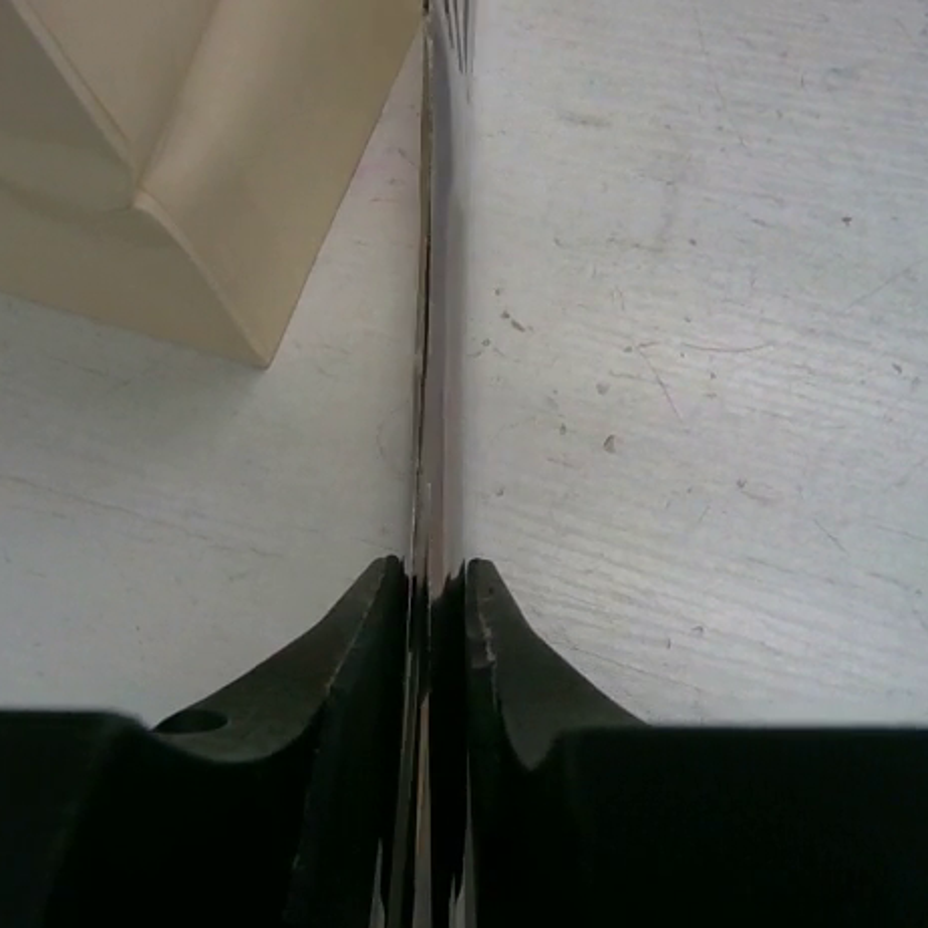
Operator: fingertips to the tall tan kraft paper bag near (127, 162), forward component along the gripper's axis only? [centimetres] Digits only.
Robot: 1.8
Operator: Give the lateral move that would center the gripper on the tall tan kraft paper bag. [centimetres] Digits only. Positive means left.
Robot: 3.9
